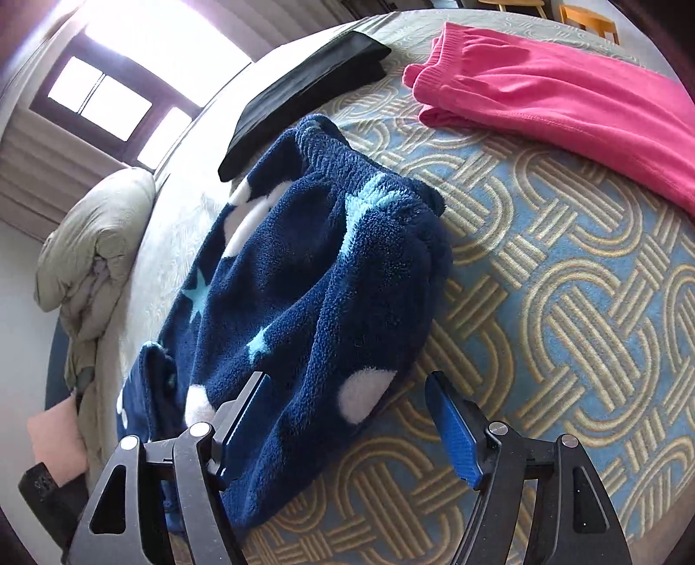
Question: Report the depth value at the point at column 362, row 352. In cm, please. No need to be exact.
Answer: It's roughly 11 cm from the lens.

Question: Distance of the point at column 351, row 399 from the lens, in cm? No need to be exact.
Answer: About 11 cm from the camera.

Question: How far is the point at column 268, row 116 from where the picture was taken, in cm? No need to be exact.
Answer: The point at column 268, row 116 sits about 30 cm away.

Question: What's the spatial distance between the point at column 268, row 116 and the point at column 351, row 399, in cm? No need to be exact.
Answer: The distance is about 38 cm.

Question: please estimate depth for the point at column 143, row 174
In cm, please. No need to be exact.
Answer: It's about 87 cm away.

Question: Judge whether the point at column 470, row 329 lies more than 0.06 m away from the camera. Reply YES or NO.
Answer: YES

